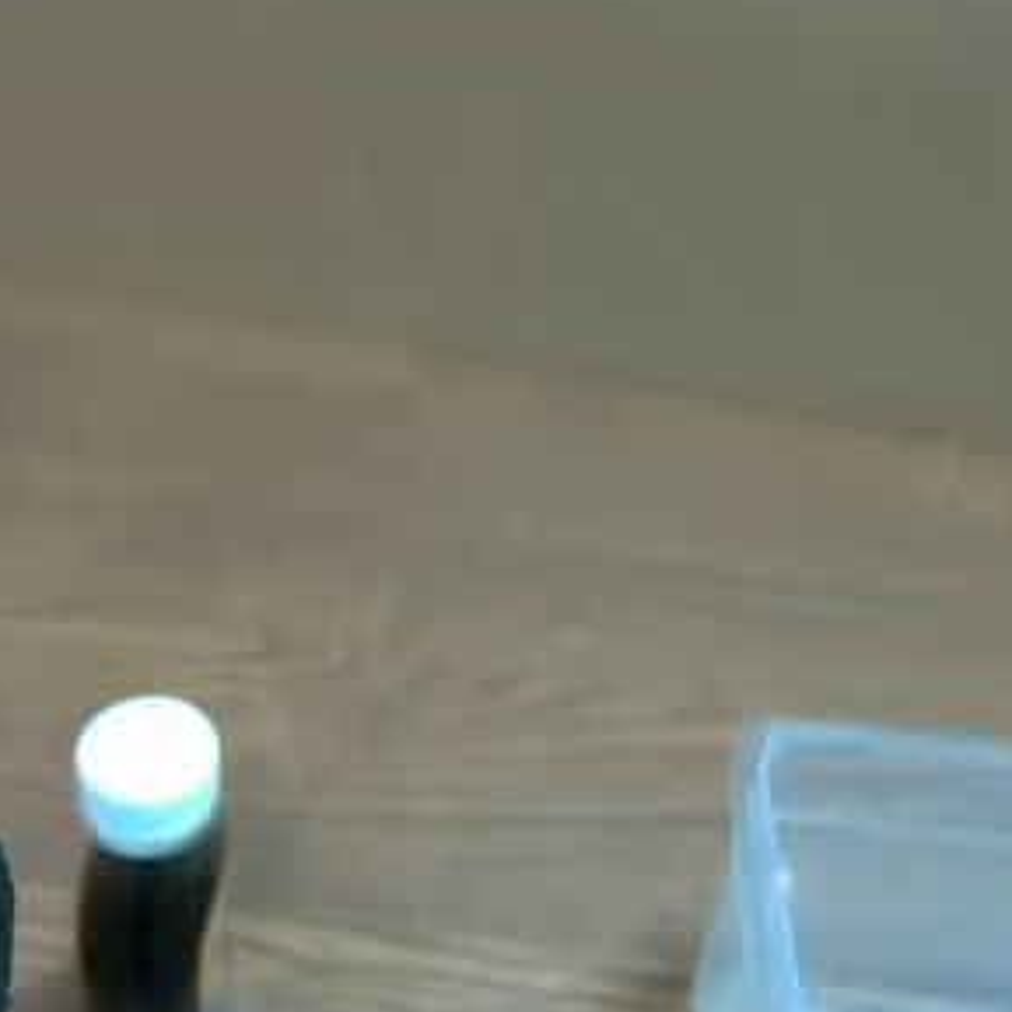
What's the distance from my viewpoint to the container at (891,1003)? 35.1 centimetres
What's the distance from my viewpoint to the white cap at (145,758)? 24.3 centimetres
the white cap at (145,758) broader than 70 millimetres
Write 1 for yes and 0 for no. 0
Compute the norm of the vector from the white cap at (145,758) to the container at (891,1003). 24.2 centimetres
